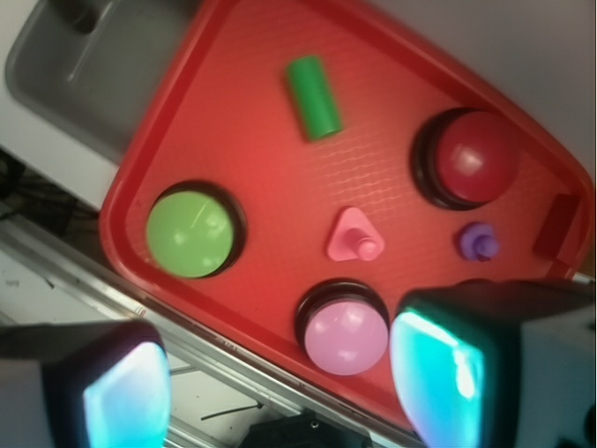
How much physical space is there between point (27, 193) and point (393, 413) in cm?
38.5

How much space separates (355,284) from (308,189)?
0.284 ft

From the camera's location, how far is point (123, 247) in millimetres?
254

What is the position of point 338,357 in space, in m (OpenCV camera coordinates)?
(0.043, 0.103, 0.243)

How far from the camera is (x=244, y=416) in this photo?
29.5 centimetres

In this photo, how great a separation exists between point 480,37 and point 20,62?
15.04 inches

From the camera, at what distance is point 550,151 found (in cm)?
22.4

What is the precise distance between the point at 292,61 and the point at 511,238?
23.1cm

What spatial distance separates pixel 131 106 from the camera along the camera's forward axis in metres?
0.256

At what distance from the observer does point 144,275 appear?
258mm

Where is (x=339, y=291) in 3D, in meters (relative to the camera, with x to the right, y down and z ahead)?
(0.044, 0.050, 0.245)

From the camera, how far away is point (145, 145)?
0.230 meters

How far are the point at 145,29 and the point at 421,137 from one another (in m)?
0.244

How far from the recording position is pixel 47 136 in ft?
0.817

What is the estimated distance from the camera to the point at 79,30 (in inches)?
9.59

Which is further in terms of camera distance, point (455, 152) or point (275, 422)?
point (275, 422)

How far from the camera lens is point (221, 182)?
0.248 meters

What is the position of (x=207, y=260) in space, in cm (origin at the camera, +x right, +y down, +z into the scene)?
(-5.7, 2.4, 23.2)

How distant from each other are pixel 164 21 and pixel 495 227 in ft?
1.075
